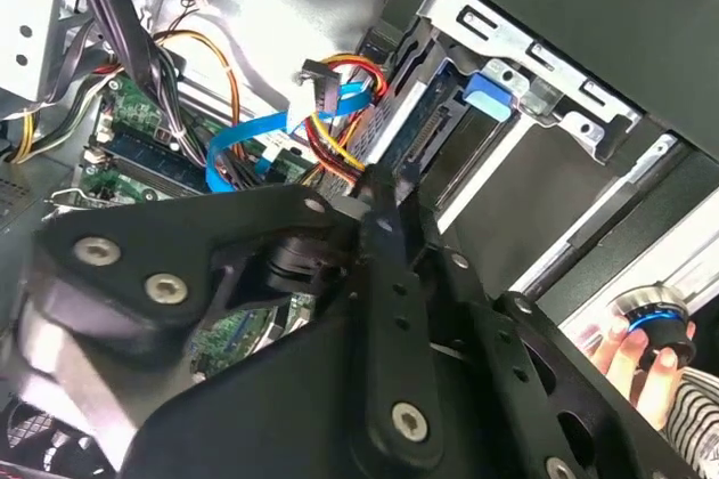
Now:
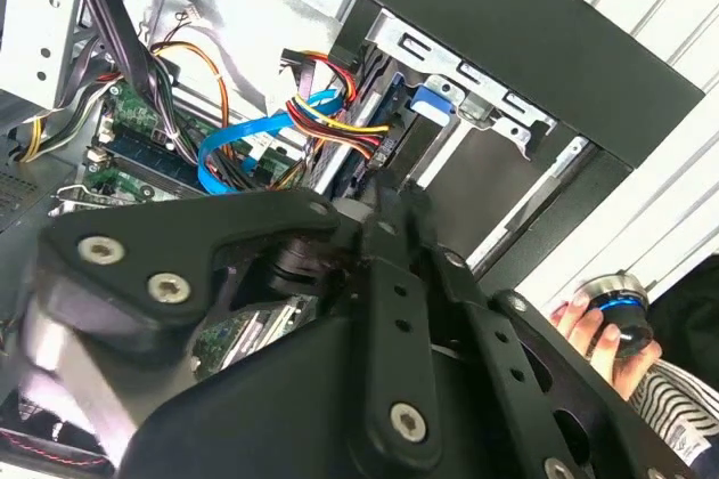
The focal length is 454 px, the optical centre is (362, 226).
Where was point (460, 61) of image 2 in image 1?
[532, 41]
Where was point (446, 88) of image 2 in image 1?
[507, 76]
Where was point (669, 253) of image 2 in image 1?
[712, 263]
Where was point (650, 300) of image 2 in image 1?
[689, 313]
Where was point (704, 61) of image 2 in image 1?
out of view
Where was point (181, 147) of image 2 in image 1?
[187, 147]
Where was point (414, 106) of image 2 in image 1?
[467, 97]
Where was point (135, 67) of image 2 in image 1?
[135, 54]
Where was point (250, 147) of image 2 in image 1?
[263, 147]
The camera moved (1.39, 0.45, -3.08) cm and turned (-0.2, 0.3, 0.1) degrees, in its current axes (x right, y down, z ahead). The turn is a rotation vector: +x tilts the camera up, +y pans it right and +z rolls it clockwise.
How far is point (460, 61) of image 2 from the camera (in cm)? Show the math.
Same point in image 1: (532, 41)
Lens distortion: small
With the camera's turn undone = (532, 41) rotated by (0.2, -0.3, -0.1) degrees = (529, 39)
Parallax in x = 529 - 460 = 69 px
Pixels from centre = 529 - 362 = 167 px
Depth = (focal length * move right - pixels from centre * move ahead) / parallax = (454 * 1.39 - 167 * (-3.08)) / 69 = (631.06 - (-514.36)) / 69 = 1145.42 / 69 = 16.6 cm
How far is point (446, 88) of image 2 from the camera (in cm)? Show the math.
Same point in image 1: (507, 76)
Lens distortion: small
With the camera's turn undone = (507, 76) rotated by (0.2, -0.3, -0.1) degrees = (504, 74)
Parallax in x = 504 - 446 = 58 px
Pixels from centre = 504 - 362 = 142 px
Depth = (focal length * move right - pixels from centre * move ahead) / parallax = (454 * 1.39 - 142 * (-3.08)) / 58 = (631.06 - (-437.36)) / 58 = 1068.42 / 58 = 18.4 cm
